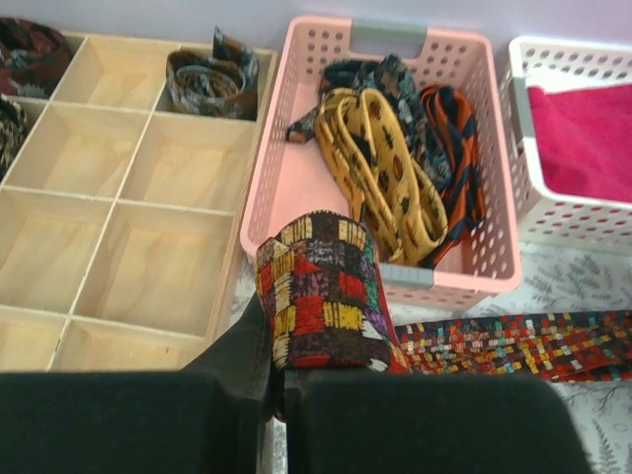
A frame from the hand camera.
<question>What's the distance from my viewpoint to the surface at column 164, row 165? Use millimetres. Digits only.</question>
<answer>441</answer>
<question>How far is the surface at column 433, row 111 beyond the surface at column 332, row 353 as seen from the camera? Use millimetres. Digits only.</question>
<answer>357</answer>
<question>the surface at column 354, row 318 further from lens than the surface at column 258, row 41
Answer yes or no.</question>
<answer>no</answer>
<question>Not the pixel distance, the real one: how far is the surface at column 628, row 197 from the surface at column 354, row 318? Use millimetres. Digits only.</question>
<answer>400</answer>
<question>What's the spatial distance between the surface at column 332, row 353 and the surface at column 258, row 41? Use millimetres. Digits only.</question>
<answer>481</answer>
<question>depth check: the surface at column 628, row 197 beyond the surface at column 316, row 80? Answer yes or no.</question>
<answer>no</answer>
